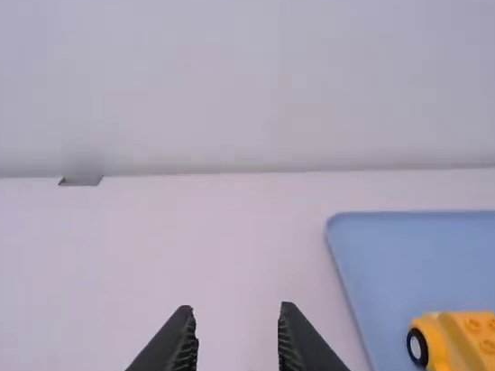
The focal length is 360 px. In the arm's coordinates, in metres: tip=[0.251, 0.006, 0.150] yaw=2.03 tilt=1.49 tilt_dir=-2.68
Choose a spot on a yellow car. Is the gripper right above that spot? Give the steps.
Yellow car: at (487, 345)
Where the gripper would land: below the picture
Gap right in the picture ≈ 0.169 m
Gap up in the picture ≈ 0.092 m
Picture right, in the arm's axes = (cos(yaw), sin(yaw)) = (cos(2.03), sin(2.03)) = (-0.443, 0.896)
Picture up, in the arm's axes = (-sin(yaw), cos(yaw)) = (-0.896, -0.443)
Move = gap right * picture right + gap up * picture up = 0.169 * (-0.443, 0.896) + 0.092 * (-0.896, -0.443) = (-0.157, 0.111) m
Goal = tip + move = (0.251, 0.006) + (-0.157, 0.111) = (0.094, 0.117) m
Distance to move = sqrt((-0.157)^2 + 0.111^2) = 0.192 m
Lined up (within 0.02 m)? 0.192 >= 0.02, so no
